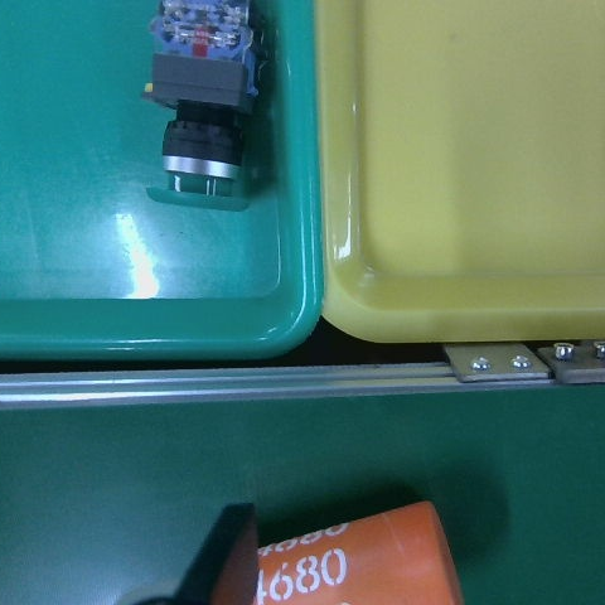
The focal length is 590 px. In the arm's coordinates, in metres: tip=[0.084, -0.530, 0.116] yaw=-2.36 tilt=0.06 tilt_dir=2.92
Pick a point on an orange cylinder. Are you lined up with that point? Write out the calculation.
Orange cylinder: at (388, 557)
Going straight down, the gripper lands at: (416, 442)
Offset right in the picture ≈ -0.011 m
Offset up in the picture ≈ -0.031 m
Picture right, in the arm's axes = (cos(yaw), sin(yaw)) = (cos(-2.36), sin(-2.36)) = (-0.710, -0.704)
Picture up, in the arm's axes = (-sin(yaw), cos(yaw)) = (0.704, -0.710)
Move = offset right × picture right + offset up × picture up = -0.011 × (-0.710, -0.704) + (-0.031) × (0.704, -0.710) = (-0.014, 0.030) m
Goal = tip + move = (0.084, -0.530) + (-0.014, 0.030) = (0.070, -0.500) m
Length of the move = √((-0.014)² + 0.030²) = 0.033 m
Lined up (within 0.02 m)? 0.033 ≥ 0.02, so no
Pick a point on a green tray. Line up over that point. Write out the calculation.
Green tray: at (100, 271)
Going straight down, the gripper lands at: (416, 442)
Offset right in the picture ≈ -0.132 m
Offset up in the picture ≈ 0.058 m
Picture right, in the arm's axes = (cos(yaw), sin(yaw)) = (cos(-2.36), sin(-2.36)) = (-0.710, -0.704)
Picture up, in the arm's axes = (-sin(yaw), cos(yaw)) = (0.704, -0.710)
Move = offset right × picture right + offset up × picture up = -0.132 × (-0.710, -0.704) + 0.058 × (0.704, -0.710) = (0.135, 0.052) m
Goal = tip + move = (0.084, -0.530) + (0.135, 0.052) = (0.219, -0.478) m
Length of the move = √(0.135² + 0.052²) = 0.145 m
Lined up already (within 0.02 m)? 0.145 ≥ 0.02, so no
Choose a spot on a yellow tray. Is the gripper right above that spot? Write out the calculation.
Yellow tray: at (519, 189)
Going straight down, the gripper lands at: (416, 442)
Offset right in the picture ≈ 0.051 m
Offset up in the picture ≈ 0.090 m
Picture right, in the arm's axes = (cos(yaw), sin(yaw)) = (cos(-2.36), sin(-2.36)) = (-0.710, -0.704)
Picture up, in the arm's axes = (-sin(yaw), cos(yaw)) = (0.704, -0.710)
Move = offset right × picture right + offset up × picture up = 0.051 × (-0.710, -0.704) + 0.090 × (0.704, -0.710) = (0.027, -0.100) m
Goal = tip + move = (0.084, -0.530) + (0.027, -0.100) = (0.111, -0.630) m
Length of the move = √(0.027² + (-0.100)²) = 0.104 m
Lined up (within 0.02 m)? 0.104 ≥ 0.02, so no
